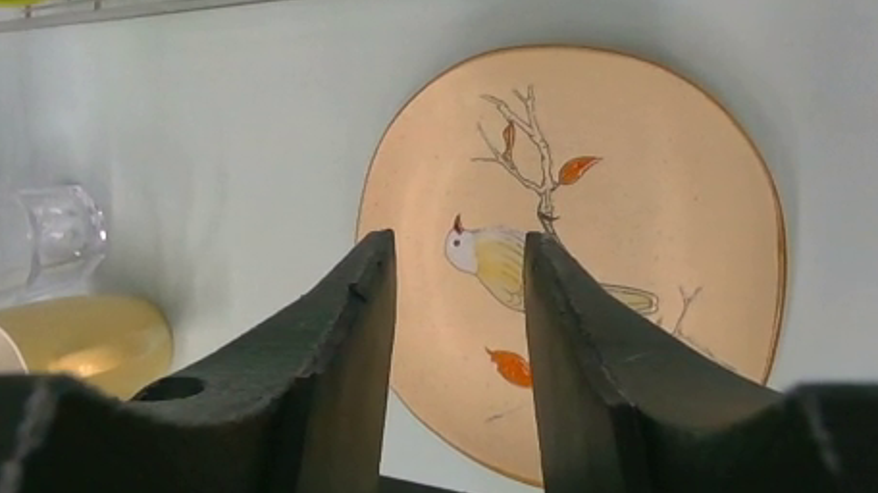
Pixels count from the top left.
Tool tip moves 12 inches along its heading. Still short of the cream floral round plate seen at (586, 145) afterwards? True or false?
False
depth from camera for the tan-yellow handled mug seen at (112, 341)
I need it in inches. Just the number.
16.3
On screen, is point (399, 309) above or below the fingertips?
Below
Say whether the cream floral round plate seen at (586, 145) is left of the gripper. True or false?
False
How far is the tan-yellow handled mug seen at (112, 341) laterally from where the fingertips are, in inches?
7.6 to the left
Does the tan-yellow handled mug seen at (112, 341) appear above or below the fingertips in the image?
Below
